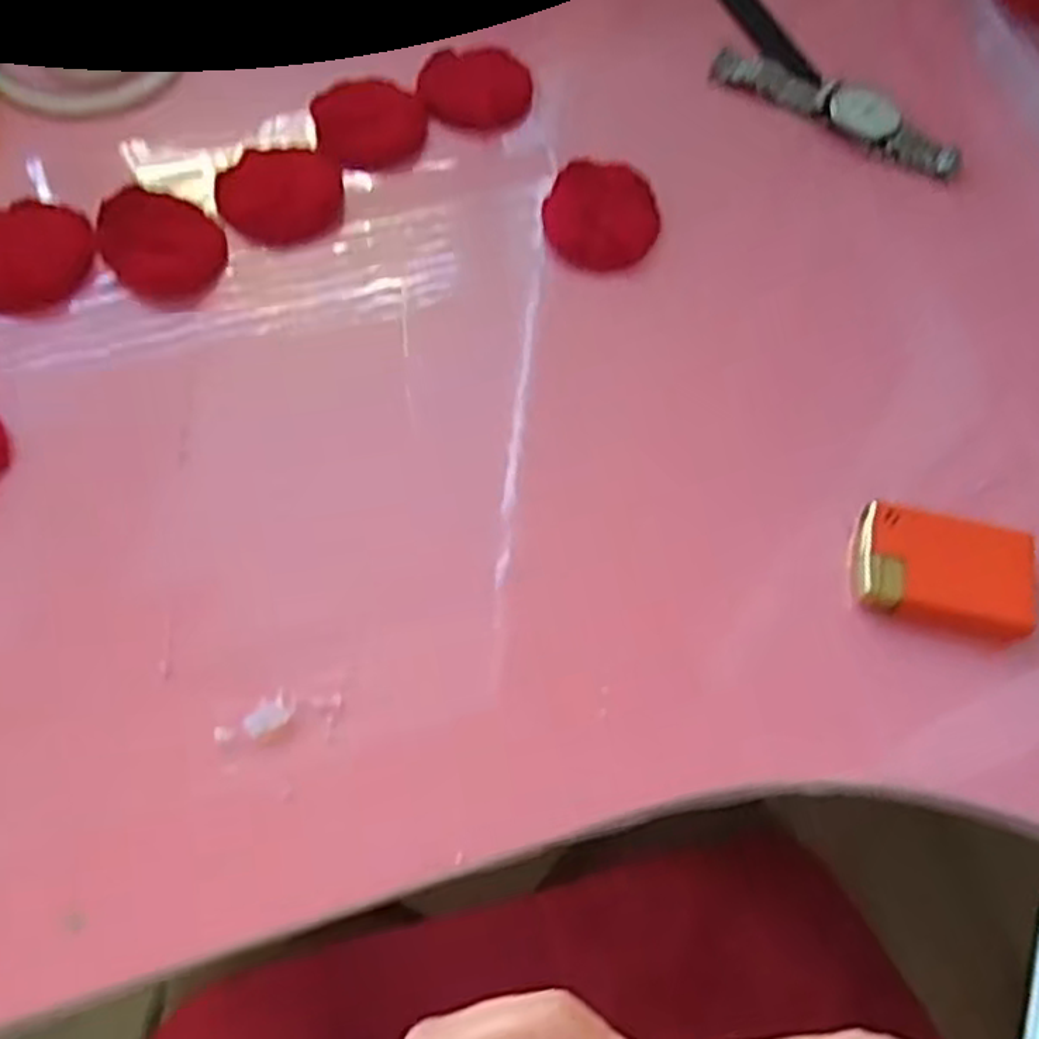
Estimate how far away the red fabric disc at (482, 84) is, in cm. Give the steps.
Endpoints: (416, 88), (533, 88)
True size ~ 5.2 cm
Apparent size = 533 - 416 = 117 px
Focal length ~ 950 px
Distance from the camera = focal length * true size / apparent size = 950 * 5.2 / 117 = 42.2 cm
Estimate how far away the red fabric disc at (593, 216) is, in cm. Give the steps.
Endpoints: (541, 216), (660, 216)
True size ~ 4.9 cm
Apparent size = 660 - 541 = 119 px
Distance from the camera = focal length * true size / apparent size = 950 * 4.9 / 119 = 39.1 cm
